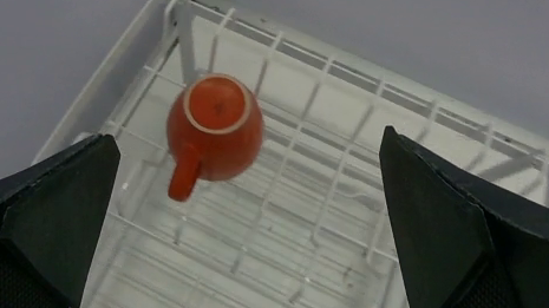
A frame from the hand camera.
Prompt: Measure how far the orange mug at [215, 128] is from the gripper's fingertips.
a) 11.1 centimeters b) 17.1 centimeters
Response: a) 11.1 centimeters

